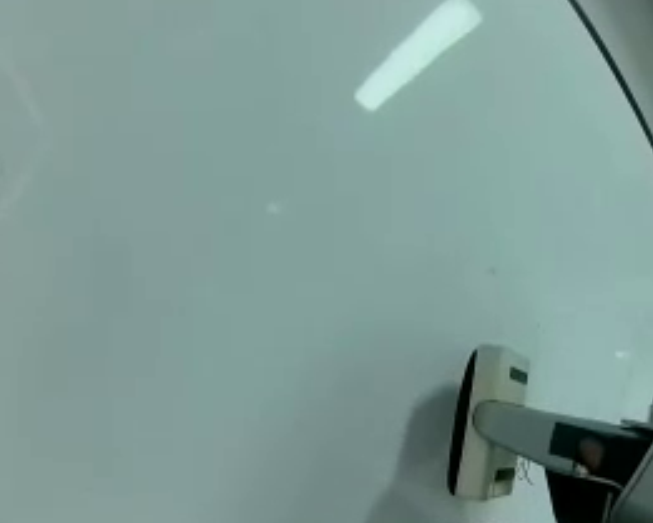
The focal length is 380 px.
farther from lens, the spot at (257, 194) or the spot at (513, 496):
The spot at (513, 496)
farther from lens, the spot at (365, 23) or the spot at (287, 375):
The spot at (365, 23)
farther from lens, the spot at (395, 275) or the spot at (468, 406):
The spot at (395, 275)
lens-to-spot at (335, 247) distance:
25.6 cm
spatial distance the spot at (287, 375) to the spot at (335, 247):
8.7 cm
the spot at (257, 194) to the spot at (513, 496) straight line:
35.0 cm
